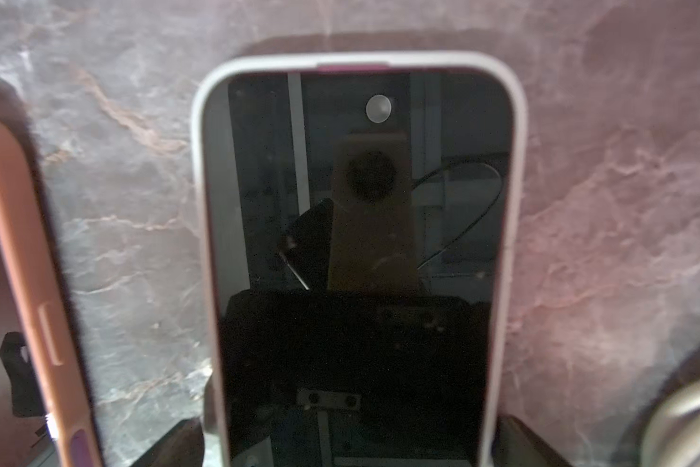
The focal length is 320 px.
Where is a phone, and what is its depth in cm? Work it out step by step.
Position in the image: (340, 345)
Edge pixels: (206, 299), (508, 297)
Apparent span = sqrt((508 - 206)^2 + (299 - 297)^2) = 302 px
True span ≈ 8.1 cm
Distance from the camera = focal length * true span / apparent span = 320 * 8.1 / 302 = 8.6 cm
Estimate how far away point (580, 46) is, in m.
0.07
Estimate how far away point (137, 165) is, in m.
0.09
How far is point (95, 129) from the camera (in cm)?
8.6
